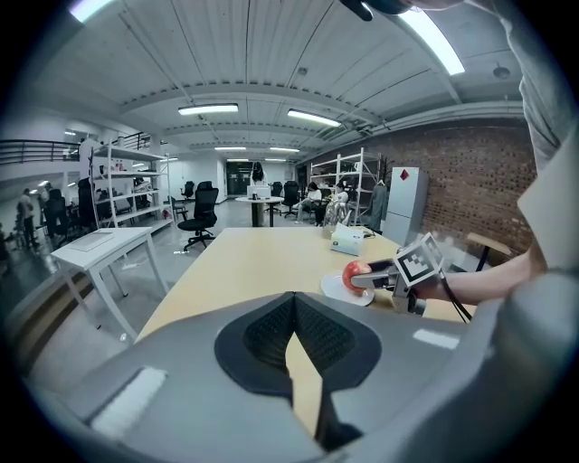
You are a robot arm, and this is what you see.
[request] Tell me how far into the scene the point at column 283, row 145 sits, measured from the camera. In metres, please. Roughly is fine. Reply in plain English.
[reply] 4.9m or so.
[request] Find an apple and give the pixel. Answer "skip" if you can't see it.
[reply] column 355, row 270
